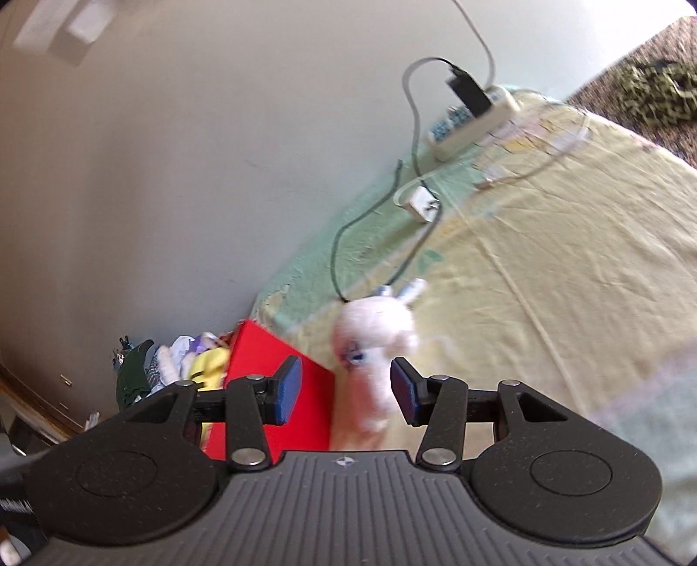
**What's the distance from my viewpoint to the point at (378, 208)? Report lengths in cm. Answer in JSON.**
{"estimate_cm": 58.2}

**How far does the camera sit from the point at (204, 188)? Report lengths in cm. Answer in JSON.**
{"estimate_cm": 67.0}

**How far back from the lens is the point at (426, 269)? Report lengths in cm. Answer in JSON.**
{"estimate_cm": 36.6}

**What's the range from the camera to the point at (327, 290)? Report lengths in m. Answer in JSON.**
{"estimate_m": 0.532}

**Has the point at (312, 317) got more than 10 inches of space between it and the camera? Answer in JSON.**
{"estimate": true}

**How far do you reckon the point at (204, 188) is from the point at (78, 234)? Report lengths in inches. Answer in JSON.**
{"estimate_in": 19.6}

